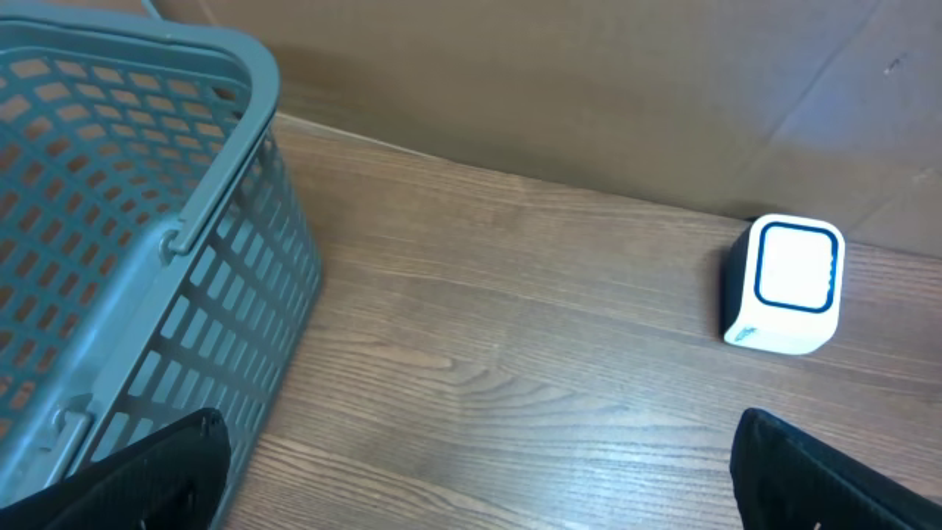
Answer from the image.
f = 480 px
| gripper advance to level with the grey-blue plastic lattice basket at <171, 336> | 17.2 centimetres |
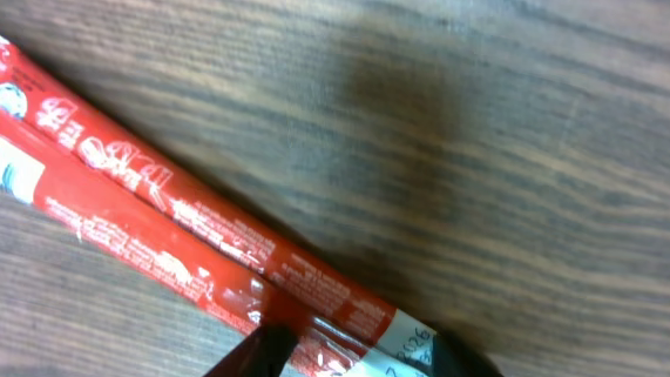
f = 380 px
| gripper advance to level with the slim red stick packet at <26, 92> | 1.8 centimetres |
